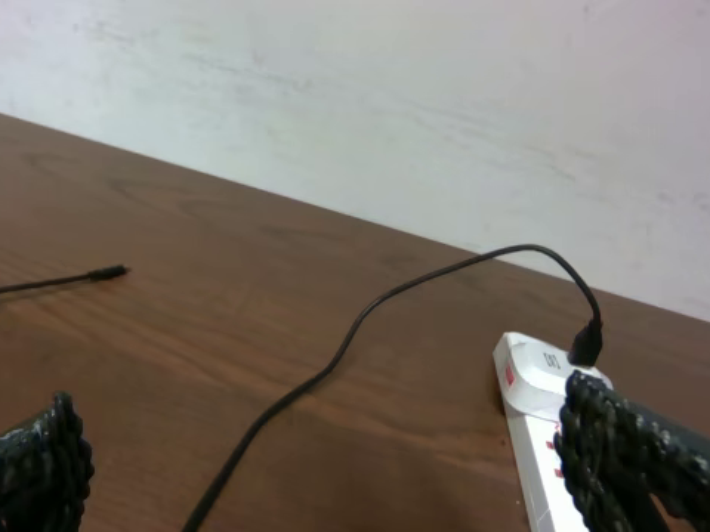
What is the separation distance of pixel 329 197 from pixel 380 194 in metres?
0.066

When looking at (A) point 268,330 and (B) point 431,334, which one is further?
(B) point 431,334

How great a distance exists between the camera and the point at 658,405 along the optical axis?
0.444 meters

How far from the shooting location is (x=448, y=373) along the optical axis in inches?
15.75

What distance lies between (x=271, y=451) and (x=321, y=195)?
1.275 feet

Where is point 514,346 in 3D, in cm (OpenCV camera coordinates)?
(11.8, 6.1, 37.3)

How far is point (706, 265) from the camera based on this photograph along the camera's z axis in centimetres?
60.4

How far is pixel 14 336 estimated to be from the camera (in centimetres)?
30.4

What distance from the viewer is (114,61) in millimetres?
572

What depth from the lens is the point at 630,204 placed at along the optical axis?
58.2cm

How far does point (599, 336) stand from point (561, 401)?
0.055 meters

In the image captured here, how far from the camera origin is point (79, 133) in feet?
2.036

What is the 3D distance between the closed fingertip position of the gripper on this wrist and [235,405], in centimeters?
23.2

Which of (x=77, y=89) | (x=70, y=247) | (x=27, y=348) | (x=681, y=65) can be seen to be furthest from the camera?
(x=77, y=89)

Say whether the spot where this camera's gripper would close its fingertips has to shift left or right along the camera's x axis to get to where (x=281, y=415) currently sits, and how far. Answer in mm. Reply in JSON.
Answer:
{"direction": "left", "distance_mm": 40}

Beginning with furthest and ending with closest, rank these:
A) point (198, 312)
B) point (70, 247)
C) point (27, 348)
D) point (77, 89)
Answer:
point (77, 89)
point (70, 247)
point (198, 312)
point (27, 348)

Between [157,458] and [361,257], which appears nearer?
[157,458]

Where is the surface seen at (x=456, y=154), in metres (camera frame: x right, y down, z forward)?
(0.118, -0.131, 0.577)

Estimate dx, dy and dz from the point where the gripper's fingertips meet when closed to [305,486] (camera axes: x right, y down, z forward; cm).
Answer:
(-2.0, 9.2, 17.8)

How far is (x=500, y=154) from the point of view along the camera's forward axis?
57.1cm

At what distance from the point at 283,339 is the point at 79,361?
14.7cm

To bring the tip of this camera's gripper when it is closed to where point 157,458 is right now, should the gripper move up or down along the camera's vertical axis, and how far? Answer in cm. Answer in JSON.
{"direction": "down", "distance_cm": 7.4}

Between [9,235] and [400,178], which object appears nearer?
[9,235]

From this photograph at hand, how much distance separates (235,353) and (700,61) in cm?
53.8

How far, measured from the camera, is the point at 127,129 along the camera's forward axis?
0.609 m

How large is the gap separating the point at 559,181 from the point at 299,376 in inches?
15.84

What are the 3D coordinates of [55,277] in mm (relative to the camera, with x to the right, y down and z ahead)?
(-243, 9, 367)
